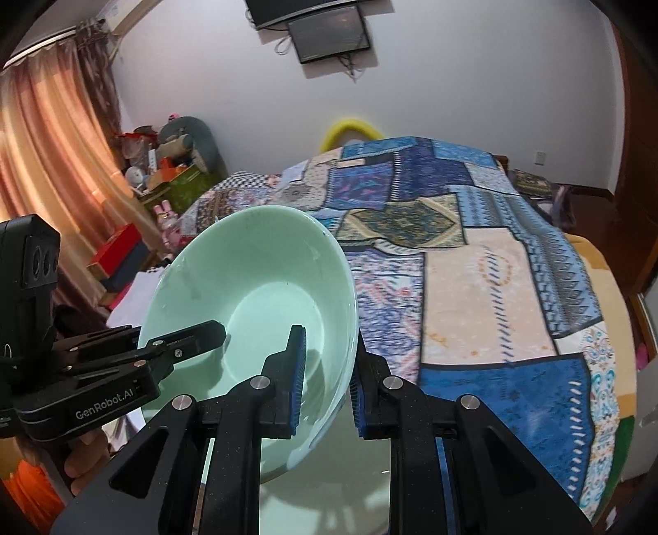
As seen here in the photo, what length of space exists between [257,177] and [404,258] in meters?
0.805

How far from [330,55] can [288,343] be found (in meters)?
1.449

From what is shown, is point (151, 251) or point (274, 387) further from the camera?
point (151, 251)

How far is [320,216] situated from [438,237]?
246 mm

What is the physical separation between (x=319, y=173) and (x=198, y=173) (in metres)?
1.119

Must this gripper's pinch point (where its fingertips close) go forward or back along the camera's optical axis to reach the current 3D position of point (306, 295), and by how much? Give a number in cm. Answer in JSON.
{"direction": "forward", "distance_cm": 2.3}

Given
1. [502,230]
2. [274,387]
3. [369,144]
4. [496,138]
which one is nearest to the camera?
[274,387]

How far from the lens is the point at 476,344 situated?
237 millimetres

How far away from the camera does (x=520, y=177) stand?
104.3 cm

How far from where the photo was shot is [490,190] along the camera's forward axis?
0.465 meters

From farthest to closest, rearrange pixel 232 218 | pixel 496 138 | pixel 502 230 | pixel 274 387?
pixel 496 138
pixel 502 230
pixel 232 218
pixel 274 387

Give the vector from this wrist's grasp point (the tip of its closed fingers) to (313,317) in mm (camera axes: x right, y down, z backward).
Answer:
(-6, -11, -16)

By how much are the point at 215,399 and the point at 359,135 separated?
1.537 meters

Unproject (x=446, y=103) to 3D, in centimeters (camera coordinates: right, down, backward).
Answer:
(70.1, -95.5, -106.2)

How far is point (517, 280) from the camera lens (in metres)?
0.271

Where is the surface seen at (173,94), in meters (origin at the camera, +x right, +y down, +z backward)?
(-1.056, -1.275, -1.242)

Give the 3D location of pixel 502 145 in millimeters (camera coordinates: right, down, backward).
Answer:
(1113, -786, -1125)

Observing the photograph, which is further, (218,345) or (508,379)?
(508,379)

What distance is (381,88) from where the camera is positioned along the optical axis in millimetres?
1103

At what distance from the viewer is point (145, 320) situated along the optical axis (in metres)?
0.139

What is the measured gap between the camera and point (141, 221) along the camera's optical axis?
140.4 cm

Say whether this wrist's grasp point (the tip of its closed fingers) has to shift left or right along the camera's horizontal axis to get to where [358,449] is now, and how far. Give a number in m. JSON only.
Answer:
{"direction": "right", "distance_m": 0.032}

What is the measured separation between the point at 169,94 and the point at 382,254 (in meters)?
1.935

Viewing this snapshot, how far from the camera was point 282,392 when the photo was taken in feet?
0.248

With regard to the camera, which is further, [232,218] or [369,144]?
[369,144]

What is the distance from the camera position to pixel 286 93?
4.003ft

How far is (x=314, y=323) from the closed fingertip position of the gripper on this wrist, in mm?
17
